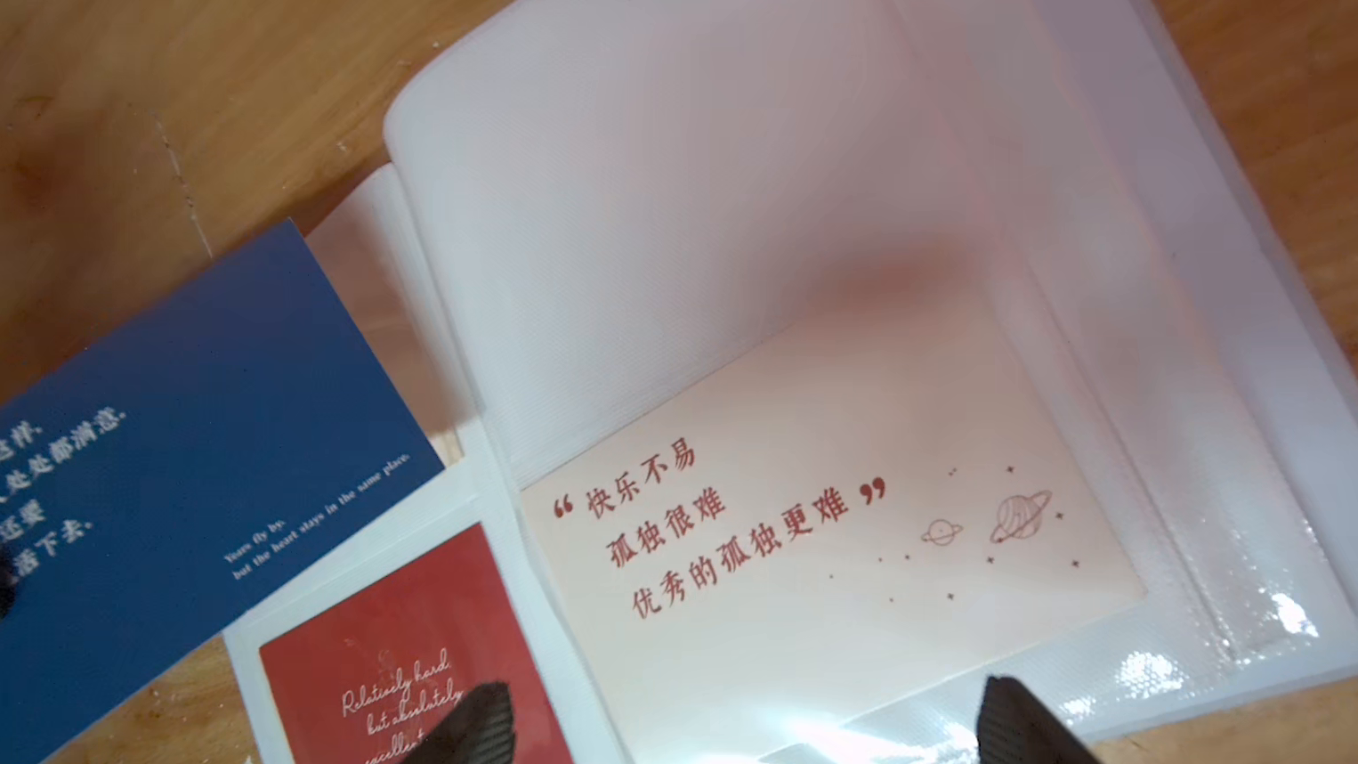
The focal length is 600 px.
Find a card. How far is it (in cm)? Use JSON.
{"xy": [218, 440], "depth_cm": 19.8}
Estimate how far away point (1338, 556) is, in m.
0.139
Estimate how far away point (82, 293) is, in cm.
31.4
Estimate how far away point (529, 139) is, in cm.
19.7
